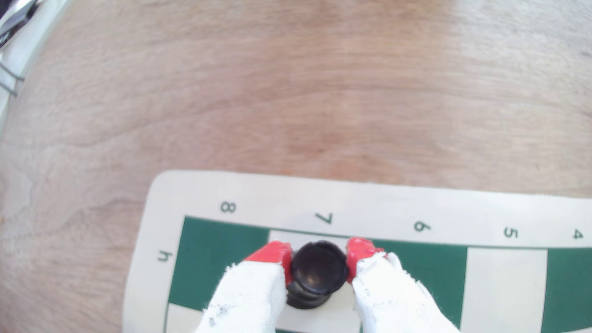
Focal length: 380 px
Q1. Given the point at (137, 236) and the point at (504, 246), return the one farther from the camera.
A1. The point at (137, 236)

Q2. Find the depth of the point at (467, 58). [centimeters]
A2. Around 16 centimeters

Q3. How far back from the lens is the point at (237, 234) (centimeters)?
A3. Around 14 centimeters

Q4. Along the viewing direction, how far away is the point at (22, 255) (centimeters)?
A4. Around 15 centimeters

Q5. what depth is the point at (107, 174) at
[centimeters]
A5. Around 16 centimeters

Q6. What's the depth of the point at (441, 118) in this frame (centimeters)?
A6. Around 15 centimeters

